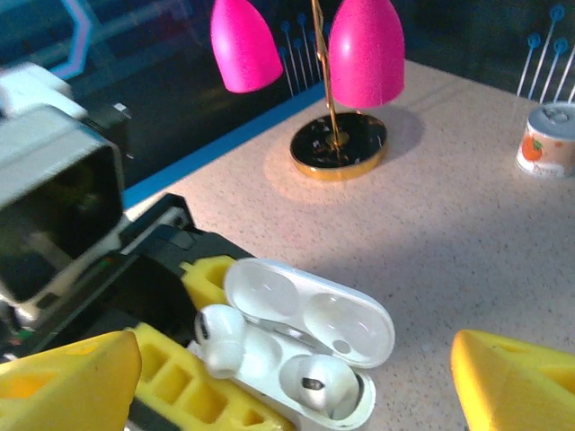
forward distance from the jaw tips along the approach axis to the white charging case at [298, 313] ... 2.1cm
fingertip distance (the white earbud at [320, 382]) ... 1.3cm
